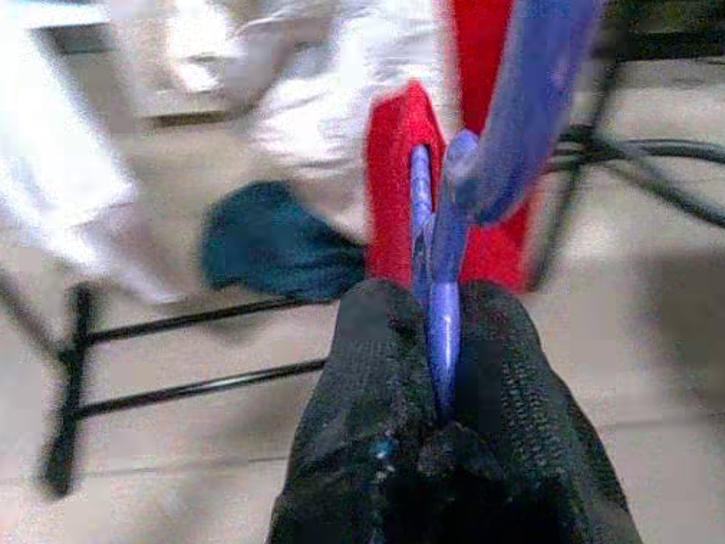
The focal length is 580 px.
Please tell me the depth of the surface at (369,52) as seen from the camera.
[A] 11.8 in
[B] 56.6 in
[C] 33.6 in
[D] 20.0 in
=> [D]
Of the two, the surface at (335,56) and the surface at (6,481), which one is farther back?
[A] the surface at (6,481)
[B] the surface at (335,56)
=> [A]
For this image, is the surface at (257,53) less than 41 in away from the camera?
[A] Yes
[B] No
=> [A]
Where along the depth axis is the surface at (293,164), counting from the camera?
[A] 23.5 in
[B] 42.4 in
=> [A]
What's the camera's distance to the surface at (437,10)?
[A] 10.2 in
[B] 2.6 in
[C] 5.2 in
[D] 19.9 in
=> [D]
